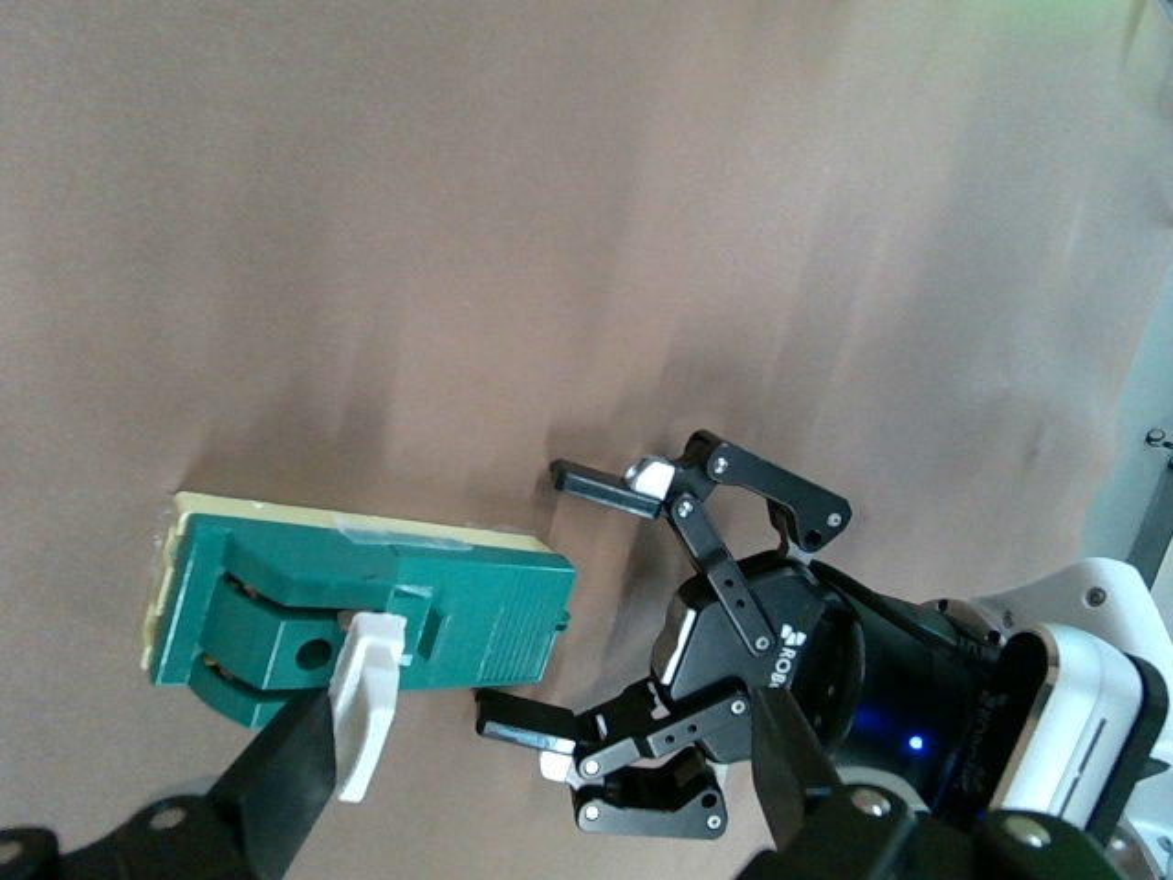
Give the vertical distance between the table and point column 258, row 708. It's 4.7cm up.
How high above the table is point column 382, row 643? Its height is 7.2cm.
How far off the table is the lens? The camera is at 20.6cm.
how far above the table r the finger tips I'd estimate 8.9cm.
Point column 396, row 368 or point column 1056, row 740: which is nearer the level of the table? Point column 396, row 368 is lower.
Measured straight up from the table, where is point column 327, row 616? Its height is 4.4cm.
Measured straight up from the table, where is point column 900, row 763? It's 11.0cm up.
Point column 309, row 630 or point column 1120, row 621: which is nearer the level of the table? It's point column 309, row 630.
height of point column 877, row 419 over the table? Its height is 0.0cm.
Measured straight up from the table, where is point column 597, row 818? It's 4.4cm up.
